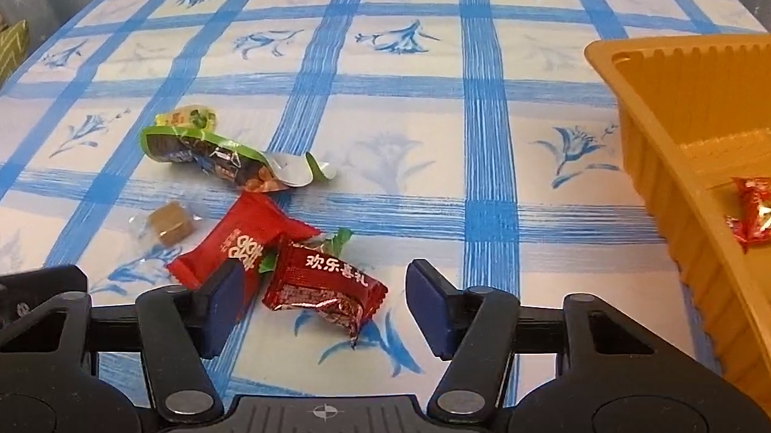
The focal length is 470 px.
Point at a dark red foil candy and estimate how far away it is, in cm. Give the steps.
Pixel: (310, 278)
Edge pixels: (274, 270), (374, 313)
Size in pixels = sqrt((374 - 274)**2 + (313 - 270)**2) = 109 px
True size ~ 4.7 cm
Distance = focal length * true size / size in pixels = 470 * 4.7 / 109 = 20.3 cm
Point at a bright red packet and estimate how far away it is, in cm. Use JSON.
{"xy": [255, 222], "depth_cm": 21.5}
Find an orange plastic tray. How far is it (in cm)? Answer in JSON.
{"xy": [709, 111], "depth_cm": 21.7}
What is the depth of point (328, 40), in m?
0.362
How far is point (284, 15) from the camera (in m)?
0.412
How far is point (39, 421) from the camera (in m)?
0.046
